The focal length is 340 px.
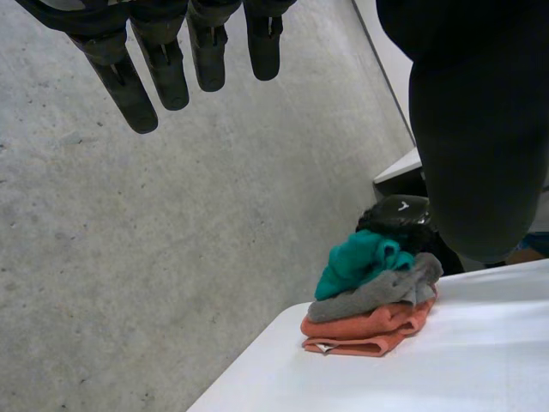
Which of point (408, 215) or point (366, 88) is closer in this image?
point (408, 215)

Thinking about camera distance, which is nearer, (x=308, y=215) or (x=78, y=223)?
(x=78, y=223)

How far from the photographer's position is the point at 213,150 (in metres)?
0.929

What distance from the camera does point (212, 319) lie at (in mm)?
761

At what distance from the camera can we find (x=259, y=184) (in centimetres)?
103.7

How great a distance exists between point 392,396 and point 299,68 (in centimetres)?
136.2

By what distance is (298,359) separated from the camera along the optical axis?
640mm

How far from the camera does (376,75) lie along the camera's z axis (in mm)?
2387

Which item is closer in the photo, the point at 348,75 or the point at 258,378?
the point at 258,378

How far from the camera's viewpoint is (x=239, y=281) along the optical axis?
859 millimetres

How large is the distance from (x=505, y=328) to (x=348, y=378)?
23.5cm

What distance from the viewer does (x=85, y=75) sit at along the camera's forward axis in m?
0.707

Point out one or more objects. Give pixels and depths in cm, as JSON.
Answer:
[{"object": "teal cloth", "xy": [361, 262], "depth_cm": 57.1}, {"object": "orange cloth", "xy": [369, 330], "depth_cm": 54.2}, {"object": "grey cloth", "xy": [369, 297], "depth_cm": 56.1}]

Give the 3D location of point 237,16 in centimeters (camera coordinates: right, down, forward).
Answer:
(-14.1, -71.1, 123.7)

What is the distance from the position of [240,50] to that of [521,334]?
112.9 centimetres

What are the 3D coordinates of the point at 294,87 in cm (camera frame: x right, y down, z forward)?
(8.0, -50.7, 140.0)

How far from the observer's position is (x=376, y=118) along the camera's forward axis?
2.080m

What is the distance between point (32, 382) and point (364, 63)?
7.756 feet
